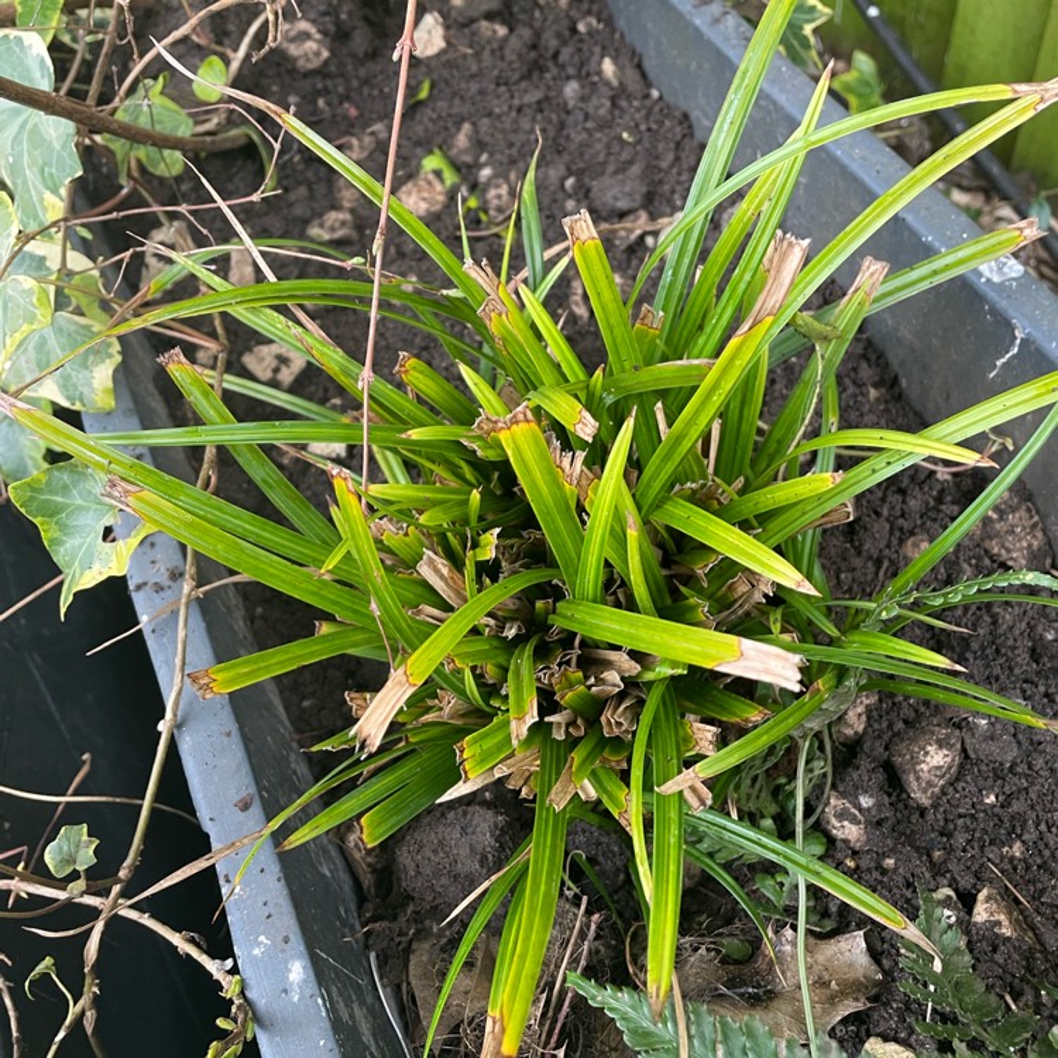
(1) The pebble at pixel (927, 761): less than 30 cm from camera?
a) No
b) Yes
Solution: a
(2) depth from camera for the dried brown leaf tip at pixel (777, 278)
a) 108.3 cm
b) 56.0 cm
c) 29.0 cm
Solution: b
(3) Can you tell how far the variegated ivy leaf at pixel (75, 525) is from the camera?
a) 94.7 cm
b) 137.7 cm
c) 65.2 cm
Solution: c
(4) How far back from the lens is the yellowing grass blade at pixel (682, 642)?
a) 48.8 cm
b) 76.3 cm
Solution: a
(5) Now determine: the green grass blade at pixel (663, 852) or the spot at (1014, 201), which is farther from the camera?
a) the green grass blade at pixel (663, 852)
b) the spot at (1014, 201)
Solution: b
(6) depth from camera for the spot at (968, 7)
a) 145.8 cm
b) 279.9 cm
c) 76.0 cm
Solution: c
